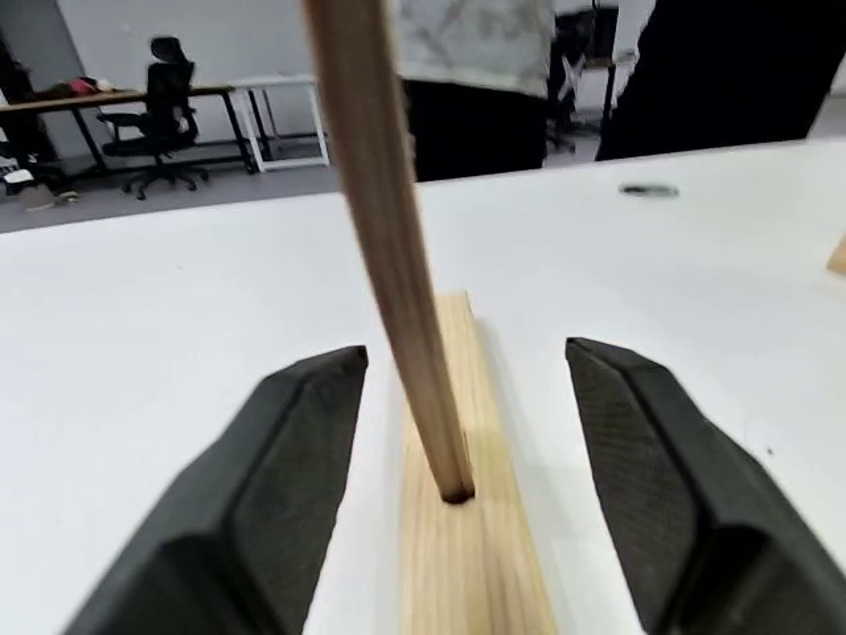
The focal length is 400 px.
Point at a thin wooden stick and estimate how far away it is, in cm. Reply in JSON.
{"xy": [350, 39], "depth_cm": 4.4}
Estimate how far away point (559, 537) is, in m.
0.14
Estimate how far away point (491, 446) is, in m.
0.14
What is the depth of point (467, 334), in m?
0.21
